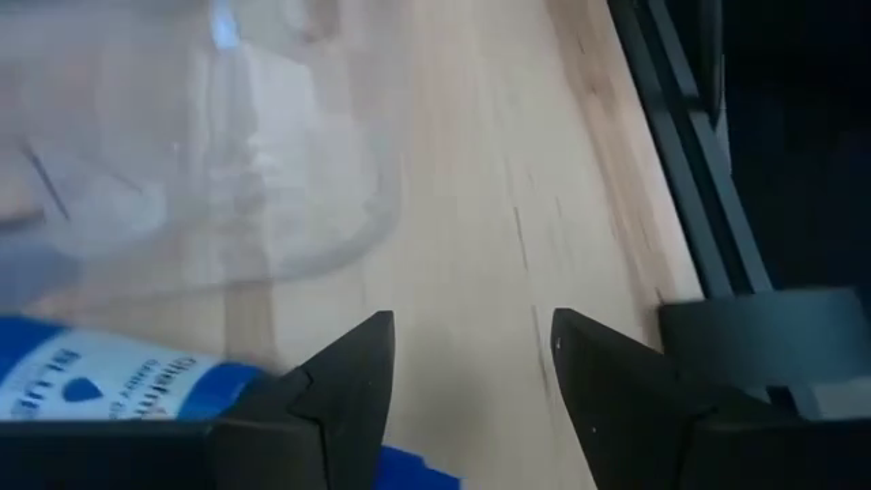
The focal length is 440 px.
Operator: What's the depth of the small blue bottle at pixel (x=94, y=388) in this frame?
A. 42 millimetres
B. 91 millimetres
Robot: B. 91 millimetres
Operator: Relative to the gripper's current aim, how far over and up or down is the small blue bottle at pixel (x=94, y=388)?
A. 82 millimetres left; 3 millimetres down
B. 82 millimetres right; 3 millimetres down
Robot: A. 82 millimetres left; 3 millimetres down
